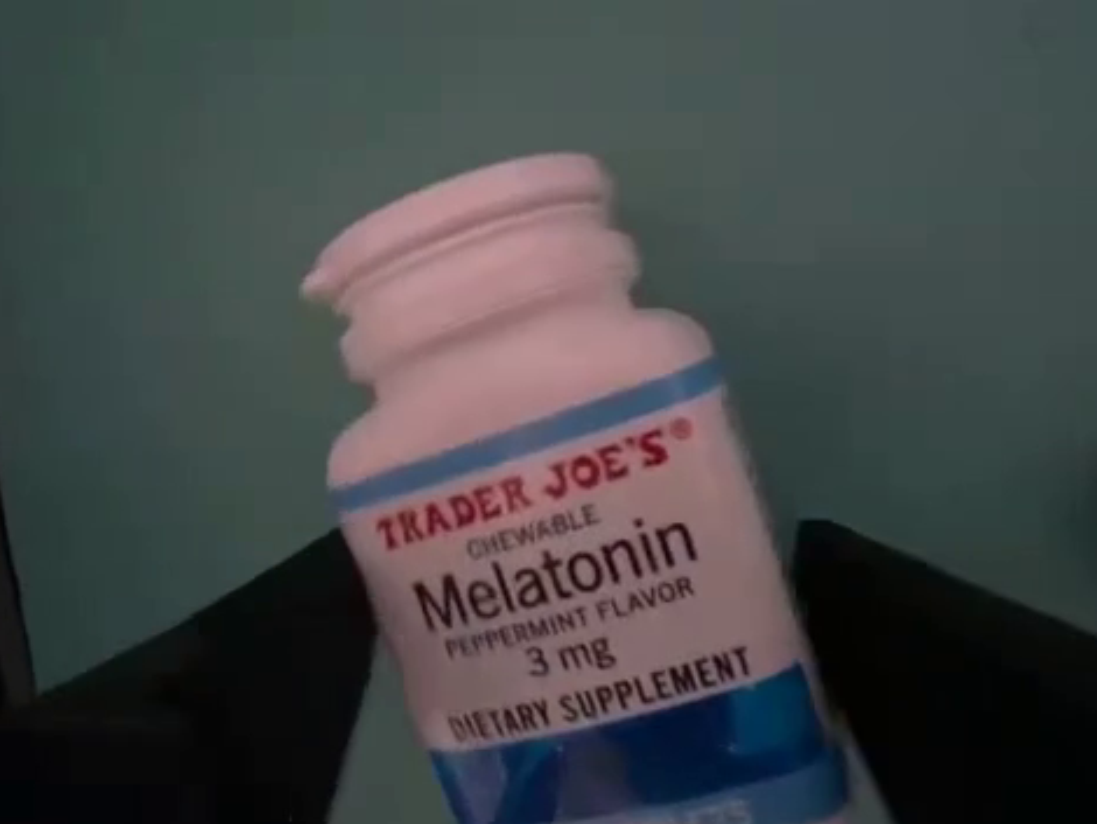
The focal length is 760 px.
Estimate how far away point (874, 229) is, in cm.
10.3
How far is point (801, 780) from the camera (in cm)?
7.7
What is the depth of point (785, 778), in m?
0.077
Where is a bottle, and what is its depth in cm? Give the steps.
Location: (544, 489)
Endpoints: (371, 593), (749, 475)
Size in the image = √((749 - 371)² + (593 - 475)²) = 396 px
True size ≈ 4.3 cm
Distance = focal length × true size / size in the image = 760 × 4.3 / 396 = 8.3 cm
